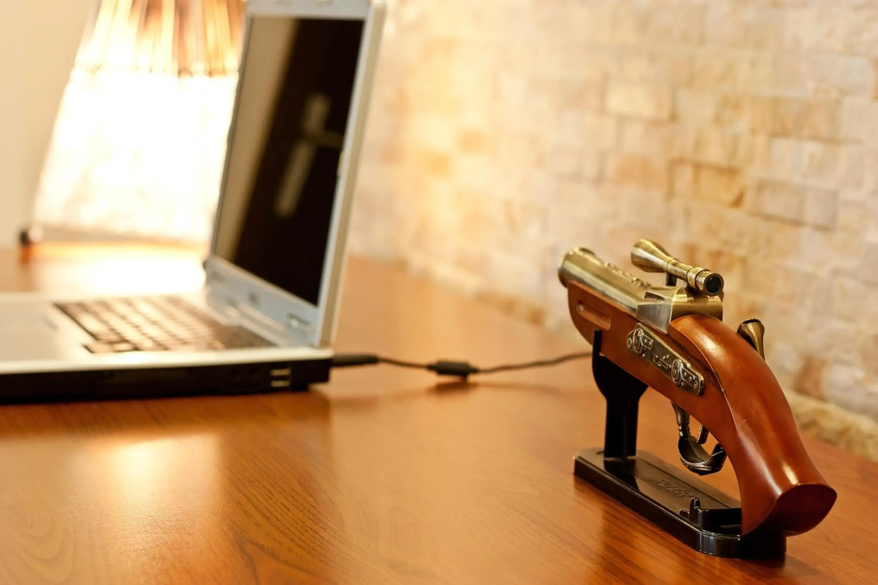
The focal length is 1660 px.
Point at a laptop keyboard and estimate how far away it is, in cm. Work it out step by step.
Pixel: (154, 326)
Endpoints: (55, 305), (273, 344)
Apparent span = sqrt((273 - 55)^2 + (344 - 305)^2) = 221 px
Actual span: about 13.2 cm
Depth = focal length * actual span / apparent span = 1660 * 13.2 / 221 = 99.1 cm
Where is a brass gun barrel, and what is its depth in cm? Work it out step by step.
Pixel: (636, 290)
Endpoints: (562, 266), (720, 318)
Apparent span = sqrt((720 - 562)^2 + (318 - 266)^2) = 166 px
Actual span: about 7.4 cm
Depth = focal length * actual span / apparent span = 1660 * 7.4 / 166 = 74.0 cm
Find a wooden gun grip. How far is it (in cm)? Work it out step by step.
Pixel: (726, 411)
Endpoints: (573, 282), (824, 516)
Apparent span = sqrt((824 - 573)^2 + (516 - 282)^2) = 343 px
Actual span: about 14.0 cm
Depth = focal length * actual span / apparent span = 1660 * 14.0 / 343 = 67.8 cm
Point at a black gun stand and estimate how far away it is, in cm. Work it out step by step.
Pixel: (662, 480)
Endpoints: (592, 357), (737, 557)
Apparent span = sqrt((737 - 592)^2 + (557 - 357)^2) = 247 px
Actual span: about 11.3 cm
Depth = focal length * actual span / apparent span = 1660 * 11.3 / 247 = 75.9 cm
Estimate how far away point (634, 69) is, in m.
1.09
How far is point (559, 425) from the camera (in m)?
0.90
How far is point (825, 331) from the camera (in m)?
0.94
